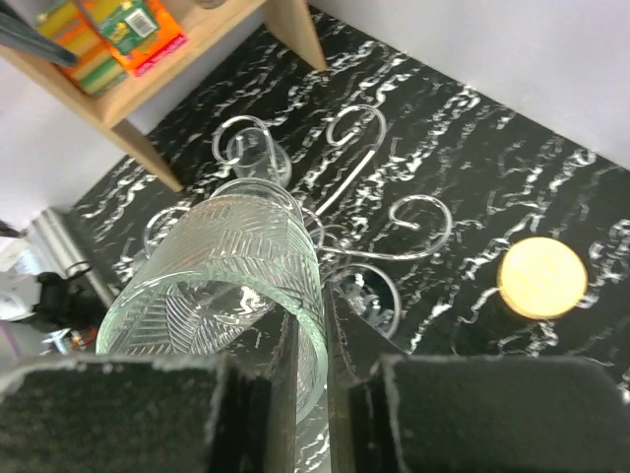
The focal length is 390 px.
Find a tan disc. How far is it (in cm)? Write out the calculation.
Location: (543, 278)
Endpoints: (542, 237), (542, 318)
Size in the image = 318 - 237 = 81 px
Actual size ~ 11.1 cm
Depth = focal length * actual size / size in the image = 390 * 11.1 / 81 = 53.4 cm
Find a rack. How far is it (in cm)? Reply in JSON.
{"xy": [287, 17], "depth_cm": 73.0}
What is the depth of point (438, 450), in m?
0.030
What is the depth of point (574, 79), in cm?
52.6
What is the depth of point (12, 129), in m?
0.723
